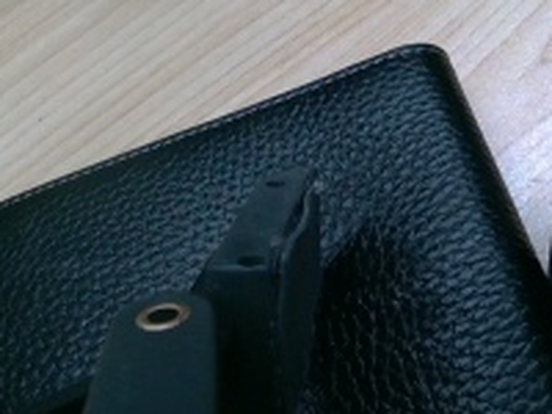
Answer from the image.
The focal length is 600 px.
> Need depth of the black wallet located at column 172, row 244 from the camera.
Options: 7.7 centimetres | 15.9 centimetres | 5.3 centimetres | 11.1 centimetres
11.1 centimetres
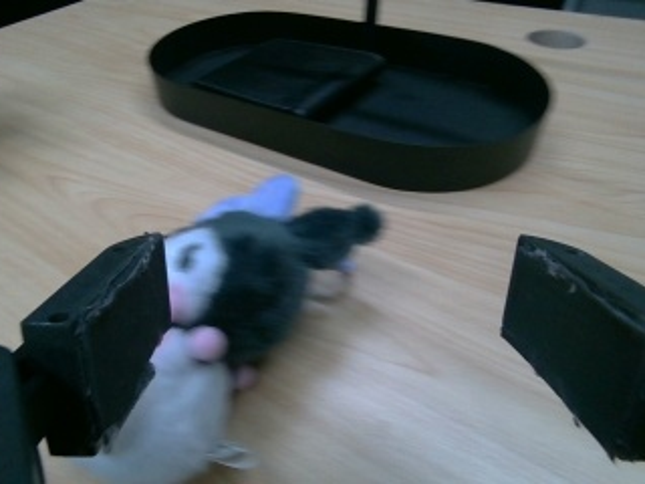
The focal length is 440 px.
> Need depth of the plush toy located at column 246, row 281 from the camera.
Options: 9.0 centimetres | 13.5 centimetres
13.5 centimetres
